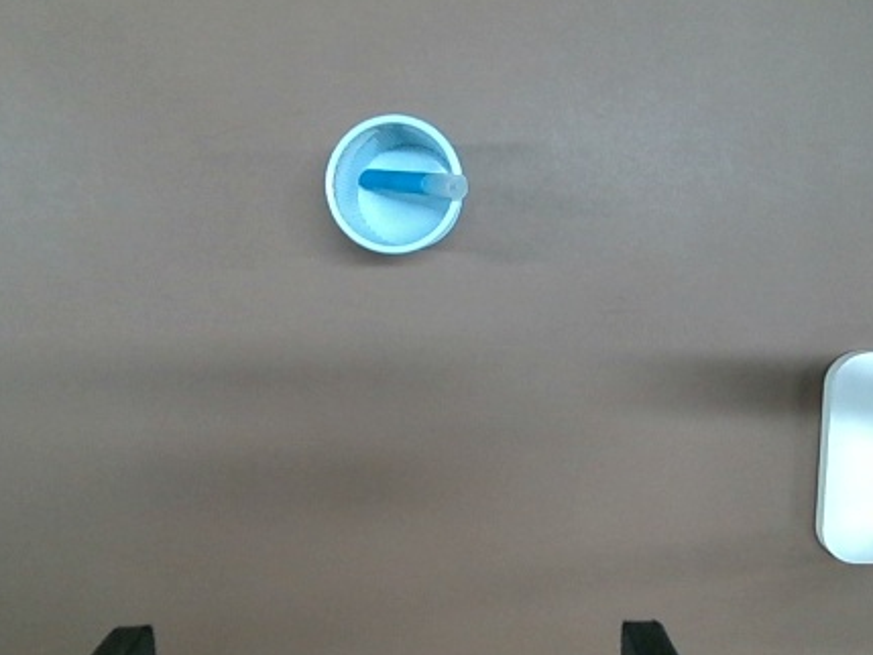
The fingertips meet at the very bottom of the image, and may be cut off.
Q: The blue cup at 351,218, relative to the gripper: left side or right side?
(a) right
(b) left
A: b
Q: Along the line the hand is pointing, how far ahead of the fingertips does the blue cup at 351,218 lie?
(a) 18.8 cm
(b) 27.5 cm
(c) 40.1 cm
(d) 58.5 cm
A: c
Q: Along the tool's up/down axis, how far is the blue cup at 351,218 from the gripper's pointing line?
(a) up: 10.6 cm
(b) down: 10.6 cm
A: a
